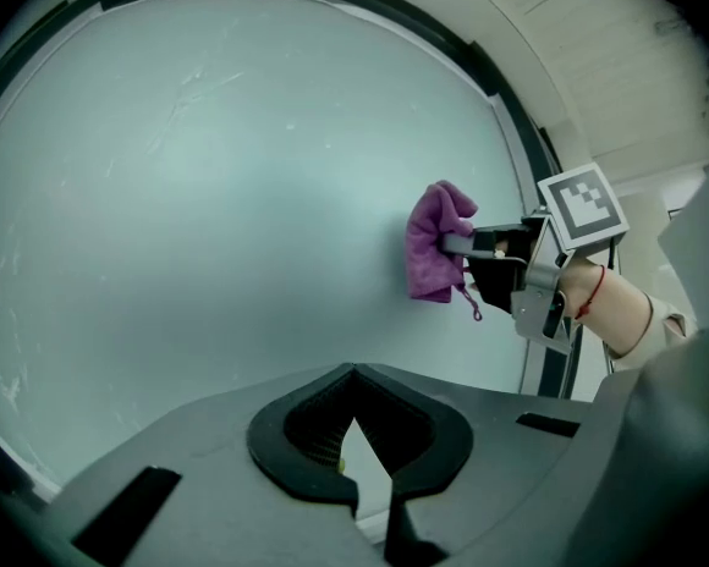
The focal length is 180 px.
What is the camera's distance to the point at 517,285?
153mm

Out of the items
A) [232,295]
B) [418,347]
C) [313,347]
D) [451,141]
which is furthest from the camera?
[451,141]

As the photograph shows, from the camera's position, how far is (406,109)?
0.23m

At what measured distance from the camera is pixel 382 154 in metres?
0.21

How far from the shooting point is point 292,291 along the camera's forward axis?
0.531ft

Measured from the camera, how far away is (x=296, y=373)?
6.34 inches

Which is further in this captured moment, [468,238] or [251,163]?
[468,238]

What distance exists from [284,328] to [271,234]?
0.09m

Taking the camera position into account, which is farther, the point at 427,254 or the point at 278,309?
the point at 427,254

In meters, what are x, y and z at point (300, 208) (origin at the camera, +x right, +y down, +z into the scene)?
(-0.052, -0.073, 0.165)

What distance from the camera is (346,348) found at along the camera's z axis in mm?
183

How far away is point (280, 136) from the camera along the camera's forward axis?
0.508 feet

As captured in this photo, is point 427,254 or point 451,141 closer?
point 427,254

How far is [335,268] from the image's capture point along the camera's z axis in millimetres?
180

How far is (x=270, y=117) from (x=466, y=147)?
15.09 inches

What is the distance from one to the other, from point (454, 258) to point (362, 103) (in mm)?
253

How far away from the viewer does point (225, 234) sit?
13.7 centimetres

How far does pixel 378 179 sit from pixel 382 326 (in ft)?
0.57

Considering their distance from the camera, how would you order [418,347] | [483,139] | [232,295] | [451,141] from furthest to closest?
[483,139] → [451,141] → [418,347] → [232,295]

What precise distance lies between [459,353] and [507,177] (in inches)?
20.12

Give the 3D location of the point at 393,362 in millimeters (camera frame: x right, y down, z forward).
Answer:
(45, 93, 207)

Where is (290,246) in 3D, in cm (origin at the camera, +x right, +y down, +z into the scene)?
(-5.9, -3.4, 16.1)

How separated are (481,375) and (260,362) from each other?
0.37 metres
